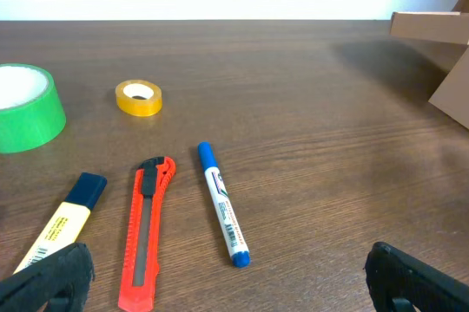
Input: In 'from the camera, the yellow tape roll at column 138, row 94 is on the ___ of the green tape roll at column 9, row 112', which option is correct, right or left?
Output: right
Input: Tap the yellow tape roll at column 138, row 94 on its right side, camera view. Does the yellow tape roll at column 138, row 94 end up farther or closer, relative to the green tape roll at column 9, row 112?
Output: closer
